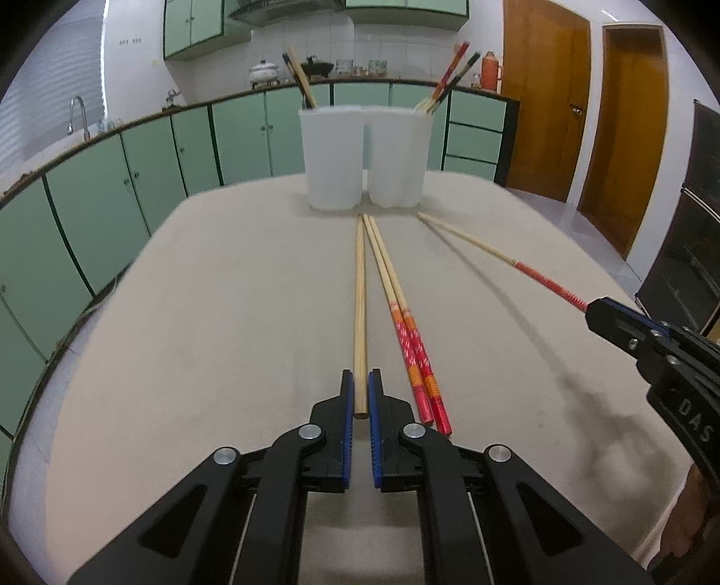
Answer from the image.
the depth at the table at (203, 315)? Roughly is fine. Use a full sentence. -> The estimated depth of the table at (203, 315) from the camera is 0.19 m.
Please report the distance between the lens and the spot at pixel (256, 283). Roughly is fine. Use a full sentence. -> Measured from the camera, the spot at pixel (256, 283) is 0.22 m away.
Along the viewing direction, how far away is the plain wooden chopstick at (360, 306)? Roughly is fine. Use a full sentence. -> The distance between the lens and the plain wooden chopstick at (360, 306) is 0.19 m.
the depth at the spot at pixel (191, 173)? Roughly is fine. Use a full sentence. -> The camera's distance to the spot at pixel (191, 173) comes out to 1.46 m.
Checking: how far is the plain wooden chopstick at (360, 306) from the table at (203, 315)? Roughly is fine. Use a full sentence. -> The table at (203, 315) lies at a distance from the plain wooden chopstick at (360, 306) of about 0.12 m.
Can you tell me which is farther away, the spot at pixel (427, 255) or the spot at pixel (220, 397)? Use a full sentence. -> When the spot at pixel (427, 255) and the spot at pixel (220, 397) are compared by camera distance, the farther is the spot at pixel (427, 255).
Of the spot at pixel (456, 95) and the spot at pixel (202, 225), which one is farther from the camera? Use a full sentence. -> Of the spot at pixel (202, 225) and the spot at pixel (456, 95), the more distant from the viewpoint is the spot at pixel (456, 95).
